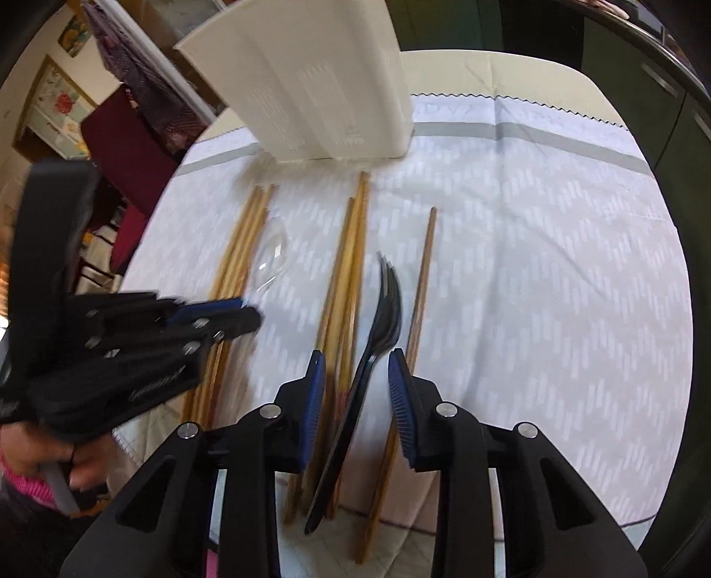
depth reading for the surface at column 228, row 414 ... 16.6 cm
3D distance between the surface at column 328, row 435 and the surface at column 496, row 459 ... 9.9 cm
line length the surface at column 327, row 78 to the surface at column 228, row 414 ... 23.3 cm
